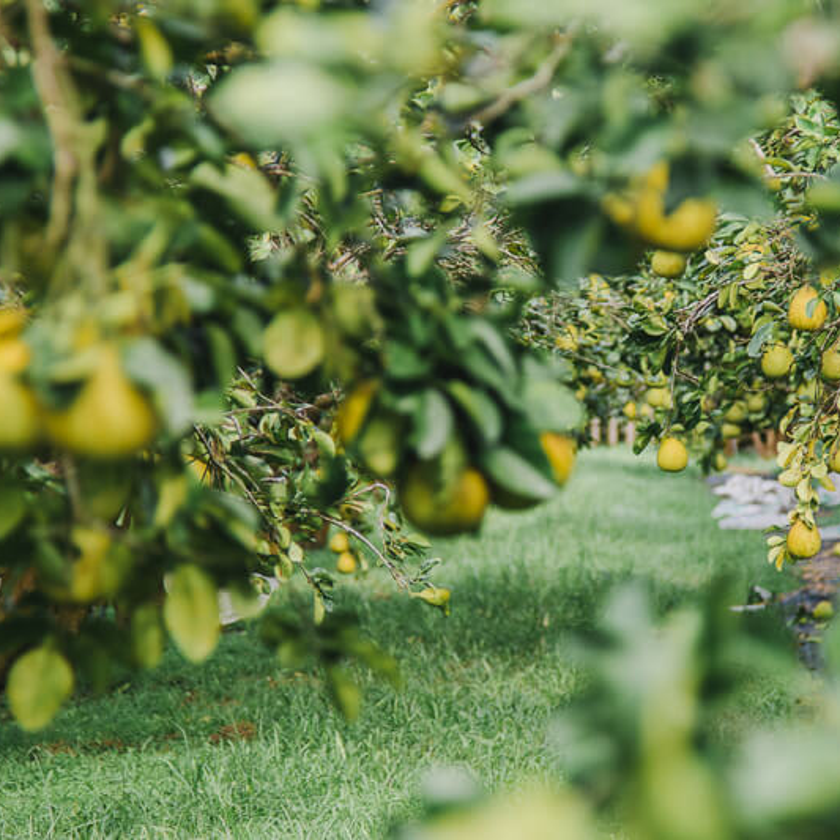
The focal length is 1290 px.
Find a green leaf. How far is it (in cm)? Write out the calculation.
Pixel: (279, 101)
Edge pixels: (208, 103), (352, 100)
Apparent span = sqrt((352 - 208)^2 + (103 - 100)^2) = 144 px
Real span ≈ 9.0 cm
Distance = focal length * real span / apparent span = 1290 * 9.0 / 144 = 80.6 cm
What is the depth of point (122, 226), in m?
0.89
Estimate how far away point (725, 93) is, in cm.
83.7
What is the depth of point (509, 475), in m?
0.97
